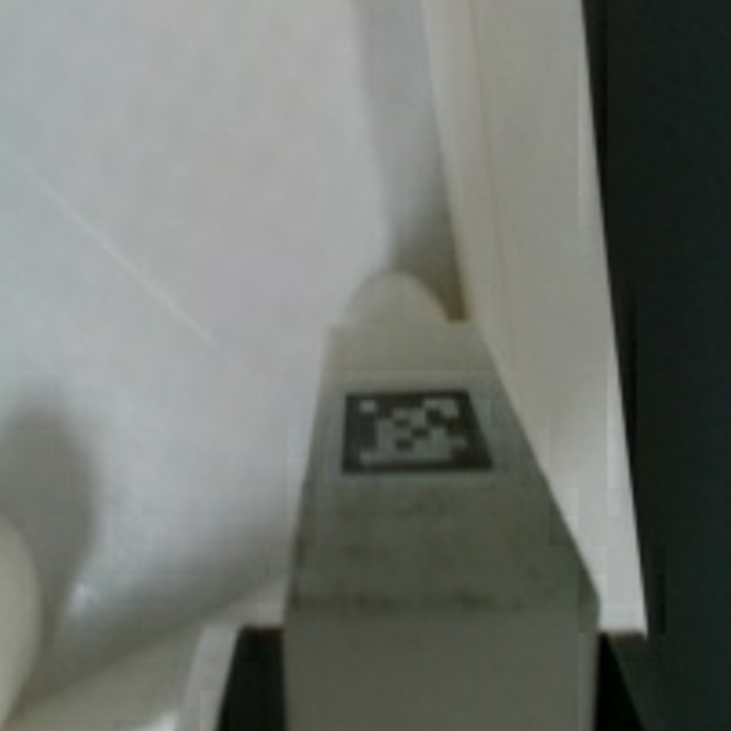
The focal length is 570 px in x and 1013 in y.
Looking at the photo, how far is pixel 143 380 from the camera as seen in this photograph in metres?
0.15

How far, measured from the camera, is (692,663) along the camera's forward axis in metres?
0.16

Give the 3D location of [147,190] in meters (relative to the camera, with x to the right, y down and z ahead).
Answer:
(-0.053, -0.024, 0.141)

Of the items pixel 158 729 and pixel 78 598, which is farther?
pixel 78 598

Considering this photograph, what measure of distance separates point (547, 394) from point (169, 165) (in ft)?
0.30

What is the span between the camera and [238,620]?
150mm

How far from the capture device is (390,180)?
0.14 metres

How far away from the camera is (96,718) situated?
145 mm

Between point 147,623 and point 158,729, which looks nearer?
point 158,729

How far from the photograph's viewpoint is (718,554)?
15.4 cm

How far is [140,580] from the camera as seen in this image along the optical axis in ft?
0.50

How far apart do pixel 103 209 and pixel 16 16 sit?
3.1cm

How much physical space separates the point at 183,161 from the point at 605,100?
10.3cm

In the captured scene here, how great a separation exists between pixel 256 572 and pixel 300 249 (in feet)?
0.16

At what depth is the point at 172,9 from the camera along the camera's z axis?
13.5 cm

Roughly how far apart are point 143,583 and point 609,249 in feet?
0.43

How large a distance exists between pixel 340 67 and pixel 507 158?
0.146 feet

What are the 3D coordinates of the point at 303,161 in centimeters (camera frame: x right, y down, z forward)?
(-1.5, -2.8, 13.9)

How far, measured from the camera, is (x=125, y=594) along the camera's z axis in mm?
154

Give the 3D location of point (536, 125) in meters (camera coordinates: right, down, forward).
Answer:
(0.034, -0.027, 0.112)
